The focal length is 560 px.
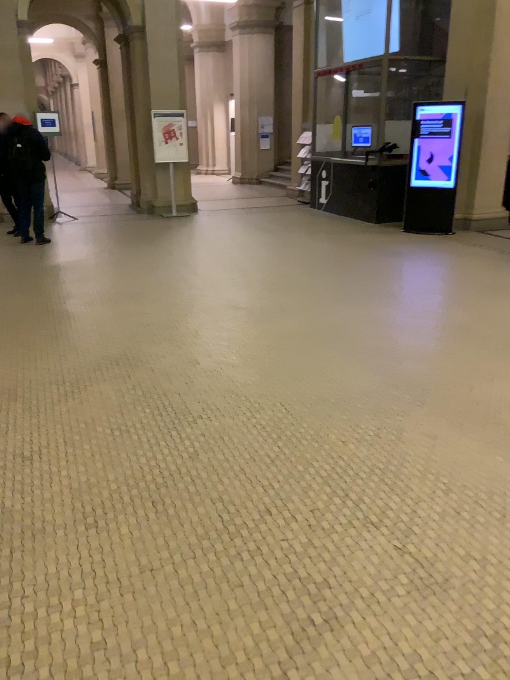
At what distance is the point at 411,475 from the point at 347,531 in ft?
1.66

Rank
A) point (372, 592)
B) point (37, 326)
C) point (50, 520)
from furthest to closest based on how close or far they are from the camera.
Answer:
point (37, 326) → point (50, 520) → point (372, 592)

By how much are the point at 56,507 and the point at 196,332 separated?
2.19 m

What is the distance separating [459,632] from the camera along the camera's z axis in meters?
1.75

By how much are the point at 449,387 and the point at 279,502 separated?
1.53 metres

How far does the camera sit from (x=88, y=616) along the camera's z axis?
1.82 metres

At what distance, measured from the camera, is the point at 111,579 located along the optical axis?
197cm

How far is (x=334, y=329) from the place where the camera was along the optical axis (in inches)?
174

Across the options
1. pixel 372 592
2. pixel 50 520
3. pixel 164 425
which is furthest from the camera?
pixel 164 425

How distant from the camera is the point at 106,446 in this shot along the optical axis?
110 inches

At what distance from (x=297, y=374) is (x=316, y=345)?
0.54m

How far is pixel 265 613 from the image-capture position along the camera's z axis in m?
1.83

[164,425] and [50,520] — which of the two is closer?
[50,520]

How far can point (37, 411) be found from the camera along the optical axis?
3164mm

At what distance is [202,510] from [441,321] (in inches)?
116

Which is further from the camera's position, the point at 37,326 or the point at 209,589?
the point at 37,326

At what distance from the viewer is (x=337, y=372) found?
3656 millimetres

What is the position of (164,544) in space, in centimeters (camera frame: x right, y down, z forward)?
(-34, 80, 213)

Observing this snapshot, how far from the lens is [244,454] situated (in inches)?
107

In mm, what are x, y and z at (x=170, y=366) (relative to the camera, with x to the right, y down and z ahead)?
(-558, 227, 3752)

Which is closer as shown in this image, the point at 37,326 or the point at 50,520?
the point at 50,520

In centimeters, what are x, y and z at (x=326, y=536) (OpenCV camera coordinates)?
(28, 78, 217)

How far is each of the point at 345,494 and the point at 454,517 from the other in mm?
443
